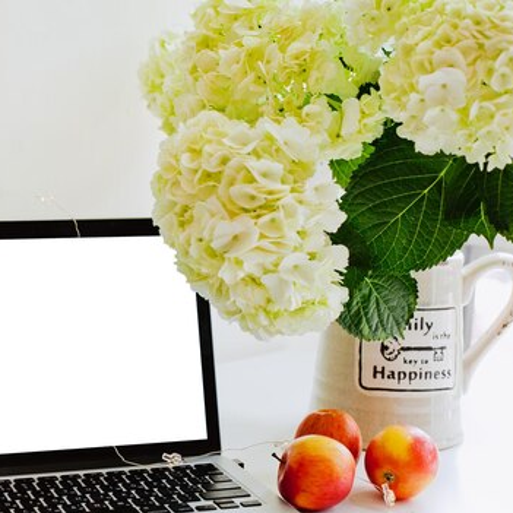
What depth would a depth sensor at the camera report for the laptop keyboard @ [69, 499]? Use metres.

That's 1.38 meters.

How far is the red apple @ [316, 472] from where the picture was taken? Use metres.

Somewhere near 1.38 meters.

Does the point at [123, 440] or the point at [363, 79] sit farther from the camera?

The point at [123, 440] is further.

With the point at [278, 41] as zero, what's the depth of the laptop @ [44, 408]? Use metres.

It's 0.23 meters farther away.

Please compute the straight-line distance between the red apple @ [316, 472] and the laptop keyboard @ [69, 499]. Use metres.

Roughly 0.19 meters.

